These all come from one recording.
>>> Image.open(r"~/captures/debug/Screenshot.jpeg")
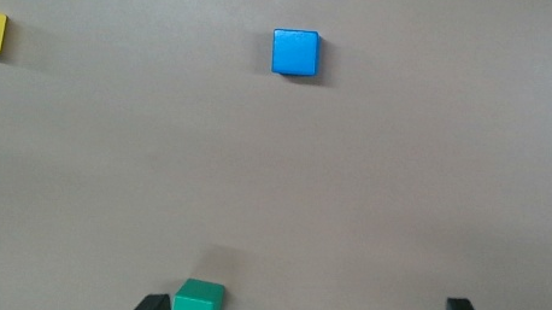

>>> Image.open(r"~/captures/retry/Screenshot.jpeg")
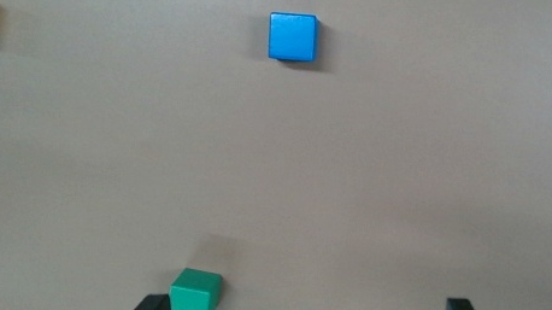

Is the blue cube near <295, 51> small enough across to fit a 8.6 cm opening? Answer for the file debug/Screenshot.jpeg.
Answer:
yep
